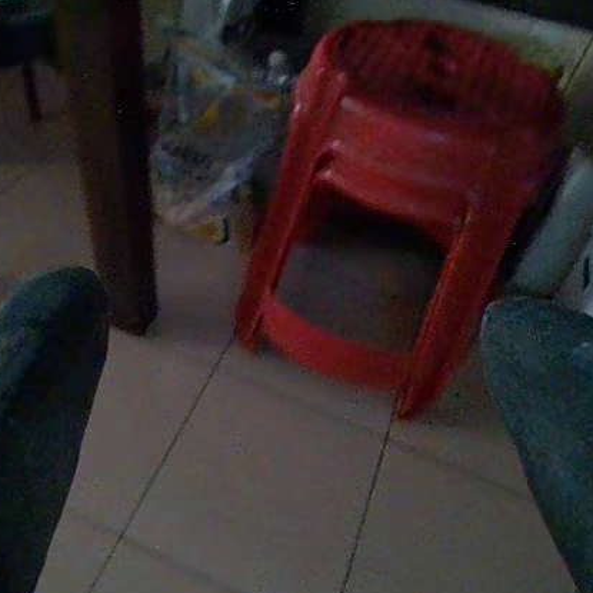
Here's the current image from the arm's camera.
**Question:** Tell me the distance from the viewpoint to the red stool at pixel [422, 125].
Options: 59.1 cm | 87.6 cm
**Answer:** 59.1 cm

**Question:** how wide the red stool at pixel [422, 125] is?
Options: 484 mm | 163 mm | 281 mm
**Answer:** 281 mm

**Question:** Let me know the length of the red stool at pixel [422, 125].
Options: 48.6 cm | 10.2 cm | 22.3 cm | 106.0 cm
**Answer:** 48.6 cm

